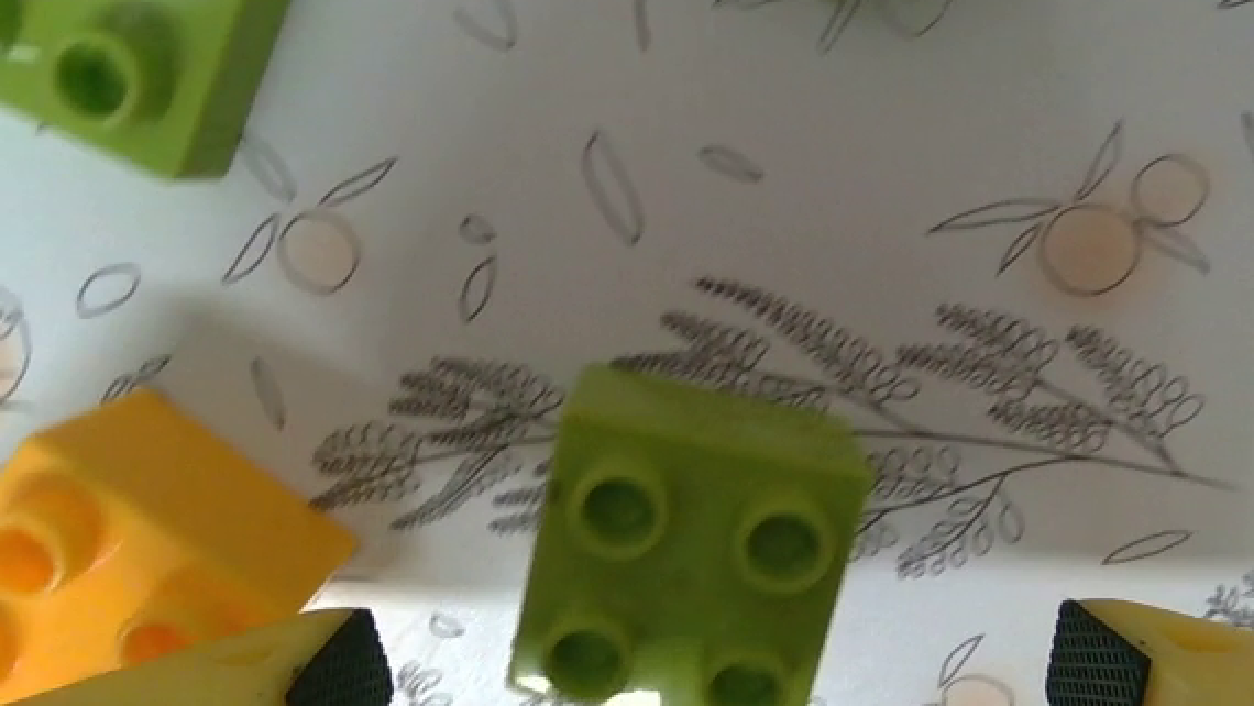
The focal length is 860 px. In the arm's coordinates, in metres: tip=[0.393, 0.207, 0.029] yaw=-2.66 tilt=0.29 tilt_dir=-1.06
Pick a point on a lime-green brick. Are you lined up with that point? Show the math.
Lime-green brick: at (700, 515)
Where the gripper would land: (721, 645)
Gap right in the picture ≈ -0.001 m
Gap up in the picture ≈ 0.017 m
Picture right, in the arm's axes = (cos(yaw), sin(yaw)) = (cos(-2.66), sin(-2.66)) = (-0.886, -0.463)
Picture up, in the arm's axes = (-sin(yaw), cos(yaw)) = (0.463, -0.886)
Move = gap right × picture right + gap up × picture up = -0.001 × (-0.886, -0.463) + 0.017 × (0.463, -0.886) = (0.009, -0.015) m
Goal = tip + move = (0.393, 0.207) + (0.009, -0.015) = (0.402, 0.192) m
Distance to move = √(0.009² + (-0.015)²) = 0.017 m
Lined up (within 0.02 m)? 0.017 < 0.02, so yes
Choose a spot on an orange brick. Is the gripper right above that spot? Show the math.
Orange brick: at (148, 539)
Where the gripper would land: (721, 645)
Gap right in the picture ≈ -0.057 m
Gap up in the picture ≈ 0.015 m
Picture right, in the arm's axes = (cos(yaw), sin(yaw)) = (cos(-2.66), sin(-2.66)) = (-0.886, -0.463)
Picture up, in the arm's axes = (-sin(yaw), cos(yaw)) = (0.463, -0.886)
Move = gap right × picture right + gap up × picture up = -0.057 × (-0.886, -0.463) + 0.015 × (0.463, -0.886) = (0.057, 0.013) m
Goal = tip + move = (0.393, 0.207) + (0.057, 0.013) = (0.450, 0.220) m
Distance to move = √(0.057² + 0.013²) = 0.058 m
Lined up (within 0.02 m)? 0.058 ≥ 0.02, so no
